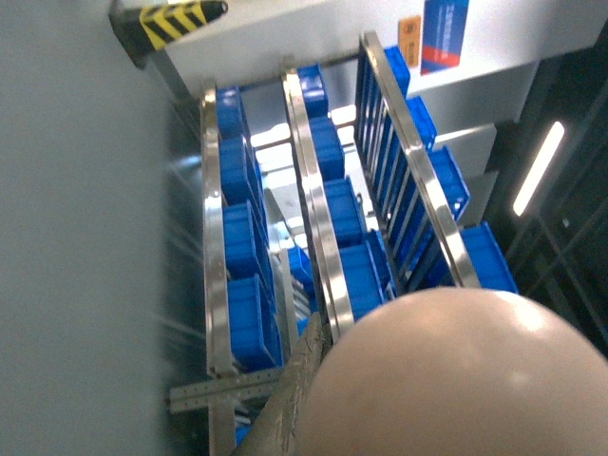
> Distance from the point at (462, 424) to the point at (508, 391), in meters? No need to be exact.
Approx. 0.01 m
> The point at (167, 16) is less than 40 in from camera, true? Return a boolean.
False
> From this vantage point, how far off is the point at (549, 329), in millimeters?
Approx. 75 mm
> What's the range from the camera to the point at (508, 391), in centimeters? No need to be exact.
Approx. 7 cm
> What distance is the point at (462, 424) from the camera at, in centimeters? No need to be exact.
Approx. 6 cm
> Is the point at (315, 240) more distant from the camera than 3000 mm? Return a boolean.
False
